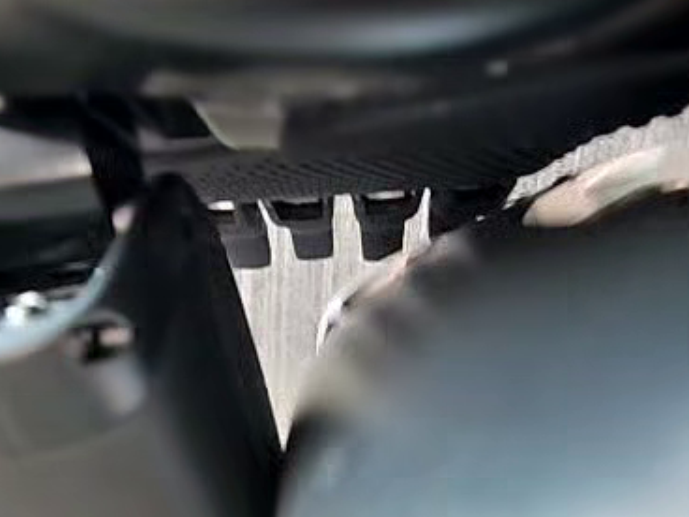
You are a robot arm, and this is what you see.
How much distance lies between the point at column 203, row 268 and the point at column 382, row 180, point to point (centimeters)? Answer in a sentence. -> They're about 3.7 centimeters apart.
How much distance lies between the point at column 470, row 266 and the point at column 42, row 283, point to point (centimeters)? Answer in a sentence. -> They're about 5.0 centimeters apart.
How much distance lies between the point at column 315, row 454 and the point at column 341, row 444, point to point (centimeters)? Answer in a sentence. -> They're about 0.4 centimeters apart.
